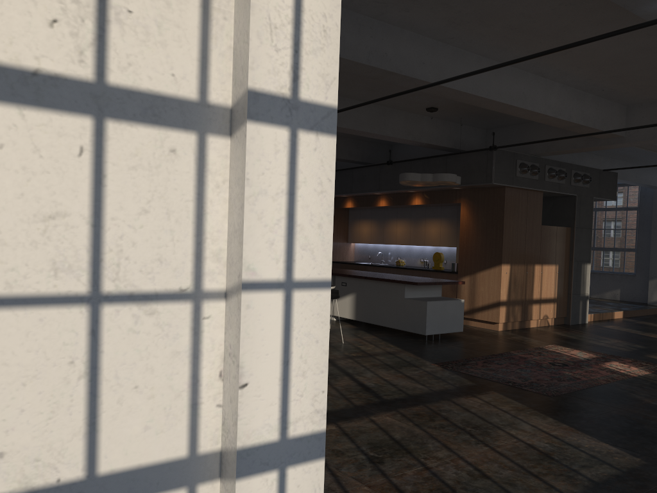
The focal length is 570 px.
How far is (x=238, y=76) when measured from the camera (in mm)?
2128

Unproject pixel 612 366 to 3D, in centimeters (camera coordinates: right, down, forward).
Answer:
(352, 146, 770)

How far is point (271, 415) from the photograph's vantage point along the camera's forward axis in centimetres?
219

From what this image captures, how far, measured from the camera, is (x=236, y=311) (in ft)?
6.97

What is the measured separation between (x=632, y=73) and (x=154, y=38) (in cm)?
736

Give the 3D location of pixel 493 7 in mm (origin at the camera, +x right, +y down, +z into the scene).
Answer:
(1404, -2508, 5668)

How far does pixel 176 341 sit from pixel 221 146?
748mm

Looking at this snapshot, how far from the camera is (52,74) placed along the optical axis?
1.80 m

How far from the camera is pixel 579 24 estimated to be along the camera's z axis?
6.03m

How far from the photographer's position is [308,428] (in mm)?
2303

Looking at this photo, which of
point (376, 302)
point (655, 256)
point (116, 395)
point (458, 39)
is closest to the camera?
point (116, 395)

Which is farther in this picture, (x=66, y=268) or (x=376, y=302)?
(x=376, y=302)

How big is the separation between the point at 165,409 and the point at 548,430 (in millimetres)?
3866

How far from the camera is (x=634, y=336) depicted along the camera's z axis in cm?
1060

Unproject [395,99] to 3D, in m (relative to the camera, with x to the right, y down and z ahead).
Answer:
(0.71, -2.65, 9.47)

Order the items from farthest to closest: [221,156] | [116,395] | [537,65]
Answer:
[537,65] > [221,156] > [116,395]

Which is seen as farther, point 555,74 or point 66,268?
point 555,74

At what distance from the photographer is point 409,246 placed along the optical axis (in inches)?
542

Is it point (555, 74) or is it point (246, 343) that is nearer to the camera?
point (246, 343)

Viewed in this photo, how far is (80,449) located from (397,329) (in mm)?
8711

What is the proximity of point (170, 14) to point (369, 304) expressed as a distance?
8559mm

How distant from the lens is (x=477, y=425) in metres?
5.03

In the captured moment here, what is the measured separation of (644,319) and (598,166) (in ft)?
12.8
